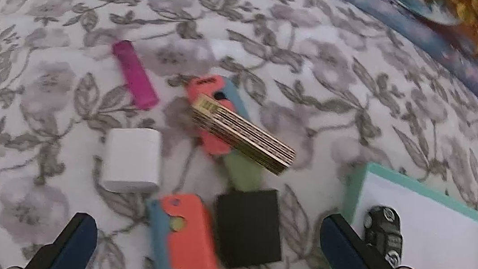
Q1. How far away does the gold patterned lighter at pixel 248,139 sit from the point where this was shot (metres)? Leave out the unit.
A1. 0.189

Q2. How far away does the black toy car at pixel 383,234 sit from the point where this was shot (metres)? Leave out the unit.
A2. 0.173

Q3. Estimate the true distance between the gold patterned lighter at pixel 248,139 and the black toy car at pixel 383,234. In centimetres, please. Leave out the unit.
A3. 13.2

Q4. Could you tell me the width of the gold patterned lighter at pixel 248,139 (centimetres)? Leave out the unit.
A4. 2.2

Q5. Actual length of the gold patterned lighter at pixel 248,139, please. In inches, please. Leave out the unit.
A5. 3.2

